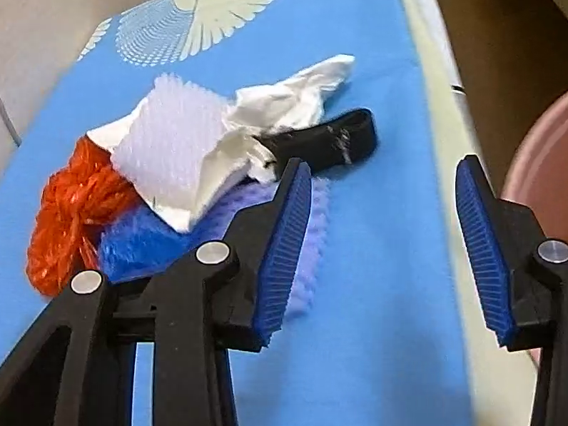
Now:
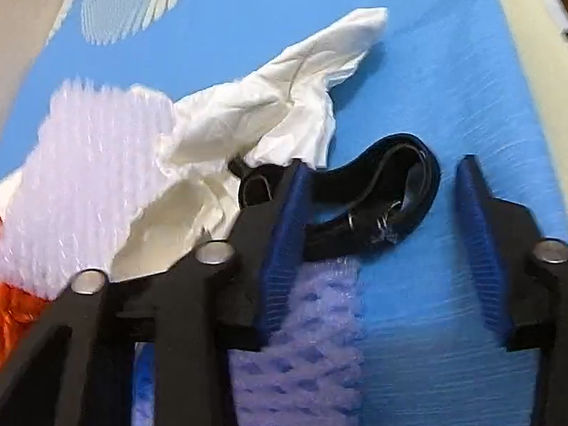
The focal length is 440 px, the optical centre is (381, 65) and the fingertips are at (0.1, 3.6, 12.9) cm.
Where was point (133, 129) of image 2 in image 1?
[207, 102]
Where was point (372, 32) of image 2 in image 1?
[346, 67]
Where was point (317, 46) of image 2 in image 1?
[316, 71]
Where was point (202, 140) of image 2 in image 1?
[251, 110]
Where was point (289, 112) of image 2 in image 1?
[297, 104]
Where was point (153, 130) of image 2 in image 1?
[220, 107]
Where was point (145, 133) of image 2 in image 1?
[215, 108]
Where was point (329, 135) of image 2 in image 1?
[318, 116]
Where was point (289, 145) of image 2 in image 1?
[296, 120]
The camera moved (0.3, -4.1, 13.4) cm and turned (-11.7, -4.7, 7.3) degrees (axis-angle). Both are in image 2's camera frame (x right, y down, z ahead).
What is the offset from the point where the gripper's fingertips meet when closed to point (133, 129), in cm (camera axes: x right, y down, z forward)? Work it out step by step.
Match in image 1: (207, 102)
Lens distortion: too large to triangulate
Depth by eye ≈ 14.1 cm
Right of the camera ≈ -9.1 cm
Down from the camera ≈ 2.4 cm
Offset = (right, down, depth) − fingertips = (-9.1, 2.4, 14.1) − (0.1, 3.6, 12.9) = (-9.2, -1.2, 1.2) cm
If I closed now, would that point be between the fingertips? no
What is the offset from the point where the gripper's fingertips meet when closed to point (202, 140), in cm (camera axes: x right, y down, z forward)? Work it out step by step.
Match in image 1: (251, 110)
Lens distortion: noticeable, but triangulation still works here
Corrected for the turn = (251, 110) rotated by (11.7, 4.7, -7.3) degrees = (291, 34)
Shift in y = 34 − 140 = -106 px
Pixels from centre = 34 − 65 = -31 px
Depth = (focal length × move down − pixels from centre × move ahead) / shift = (440 × (-4.1) − (-31) × 13.4) / (-106) = (-1804 − (-415.4)) / (-106) = -1388.6 / (-106) = 13.1 cm
Right of the camera ≈ -5.7 cm
Down from the camera ≈ 2.4 cm
Offset = (right, down, depth) − fingertips = (-5.7, 2.4, 13.1) − (0.1, 3.6, 12.9) = (-5.8, -1.2, 0.2) cm
If I closed now, would that point be between the fingertips? no
